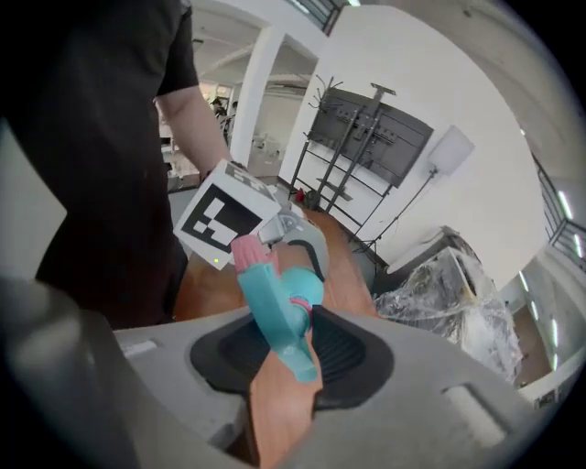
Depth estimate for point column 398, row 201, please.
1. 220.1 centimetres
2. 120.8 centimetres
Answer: 2
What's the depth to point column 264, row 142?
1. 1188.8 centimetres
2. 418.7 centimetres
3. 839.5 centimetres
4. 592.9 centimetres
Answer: 2
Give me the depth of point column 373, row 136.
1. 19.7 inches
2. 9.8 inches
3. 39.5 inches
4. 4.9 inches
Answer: 3
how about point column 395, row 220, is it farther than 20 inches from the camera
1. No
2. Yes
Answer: 2
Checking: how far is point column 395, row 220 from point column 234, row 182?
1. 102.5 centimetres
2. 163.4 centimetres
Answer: 2
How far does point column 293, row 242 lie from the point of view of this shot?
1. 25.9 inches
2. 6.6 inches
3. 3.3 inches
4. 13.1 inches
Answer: 2
